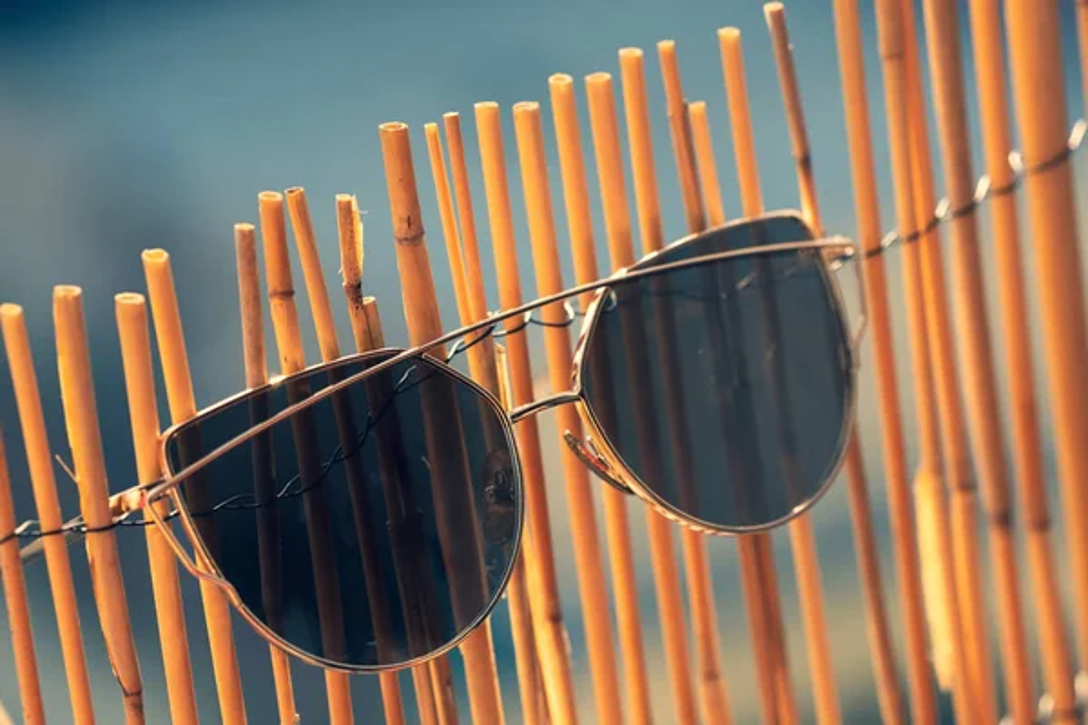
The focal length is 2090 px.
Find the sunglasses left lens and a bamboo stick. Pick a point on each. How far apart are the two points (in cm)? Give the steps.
Sunglasses left lens: at (359, 508), depth ≈ 36.5 cm
Bamboo stick: at (352, 265), depth ≈ 35.6 cm
Gap in the image plane ≈ 4.2 cm
Depth gap = 36.5 − 35.6 = 0.9 cm
Straight-line distance = √(gap in the image plane² + depth gap²) = √(4.2² + 0.9²) = 4.3 cm
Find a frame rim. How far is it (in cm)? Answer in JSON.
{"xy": [234, 593], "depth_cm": 35.7}
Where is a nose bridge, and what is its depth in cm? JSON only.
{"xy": [543, 405], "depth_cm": 37.5}
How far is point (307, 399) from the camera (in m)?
0.35
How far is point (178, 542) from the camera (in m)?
0.35
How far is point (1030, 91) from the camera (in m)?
0.40
